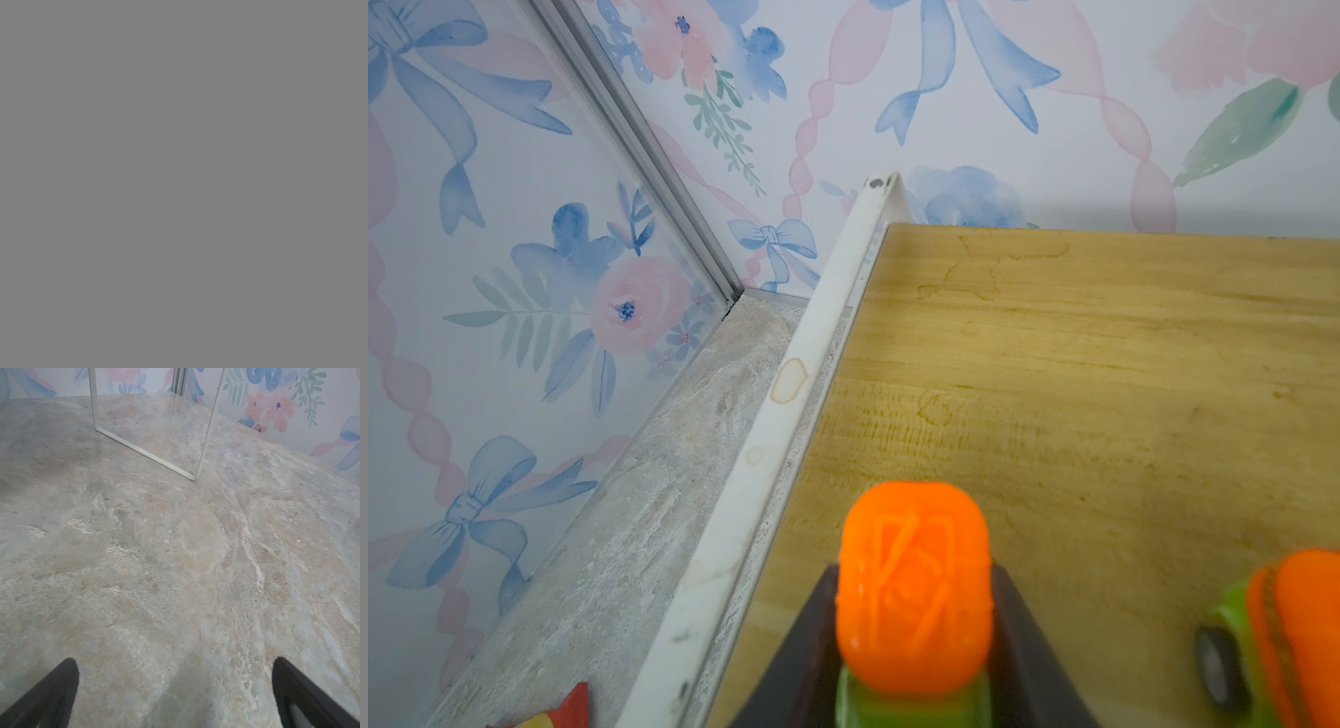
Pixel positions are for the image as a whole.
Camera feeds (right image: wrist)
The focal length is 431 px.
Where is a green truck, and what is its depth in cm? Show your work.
Pixel: (915, 630)
Edge pixels: (836, 604), (992, 604)
Apparent size = 992 - 836 = 156 px
Real size ~ 2.5 cm
Depth = focal length * real size / apparent size = 431 * 2.5 / 156 = 6.9 cm
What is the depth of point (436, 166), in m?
0.385
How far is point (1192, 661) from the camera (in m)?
0.089
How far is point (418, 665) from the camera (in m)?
0.431
